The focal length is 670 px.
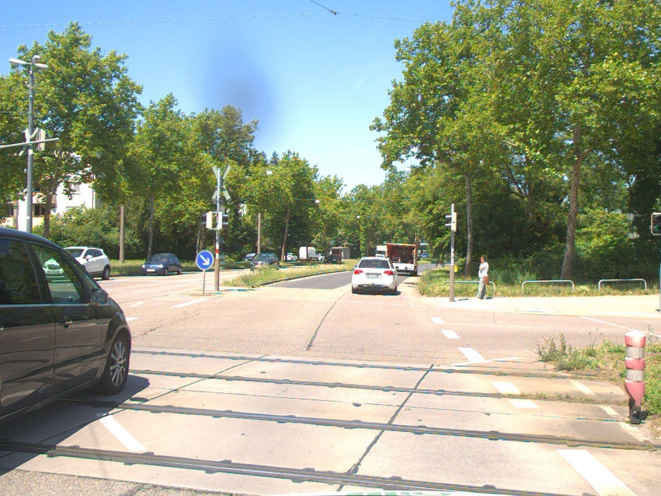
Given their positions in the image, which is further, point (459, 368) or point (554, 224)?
point (554, 224)

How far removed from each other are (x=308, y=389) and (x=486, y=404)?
200 centimetres

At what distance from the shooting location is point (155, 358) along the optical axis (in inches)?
385

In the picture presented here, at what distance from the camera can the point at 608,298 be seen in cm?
2296

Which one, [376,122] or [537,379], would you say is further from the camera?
[376,122]

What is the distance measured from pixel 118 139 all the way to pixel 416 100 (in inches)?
805

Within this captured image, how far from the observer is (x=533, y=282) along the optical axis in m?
29.1

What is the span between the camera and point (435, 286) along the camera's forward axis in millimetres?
26475

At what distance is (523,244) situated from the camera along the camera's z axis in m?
40.5

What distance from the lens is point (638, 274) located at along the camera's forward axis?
1199 inches

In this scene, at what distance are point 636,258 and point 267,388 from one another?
31.9 meters

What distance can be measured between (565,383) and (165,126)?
47142 millimetres

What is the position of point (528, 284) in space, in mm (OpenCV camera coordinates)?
(8464, 1469, 28142)

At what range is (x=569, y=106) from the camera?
2451cm

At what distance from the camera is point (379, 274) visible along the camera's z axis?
25198 millimetres

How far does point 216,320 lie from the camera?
14682 millimetres

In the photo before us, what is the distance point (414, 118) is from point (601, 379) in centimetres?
2851

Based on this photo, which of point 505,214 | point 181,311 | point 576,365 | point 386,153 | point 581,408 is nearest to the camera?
point 581,408

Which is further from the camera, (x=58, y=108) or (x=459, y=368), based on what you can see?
(x=58, y=108)

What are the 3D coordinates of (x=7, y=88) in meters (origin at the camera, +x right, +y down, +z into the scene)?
(-17.56, -8.29, 37.20)

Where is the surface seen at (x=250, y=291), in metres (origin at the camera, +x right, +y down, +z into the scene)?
(-2.93, 1.54, 24.91)

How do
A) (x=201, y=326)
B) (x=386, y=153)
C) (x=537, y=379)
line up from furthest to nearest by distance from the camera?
(x=386, y=153) > (x=201, y=326) > (x=537, y=379)

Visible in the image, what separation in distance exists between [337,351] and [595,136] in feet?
65.1
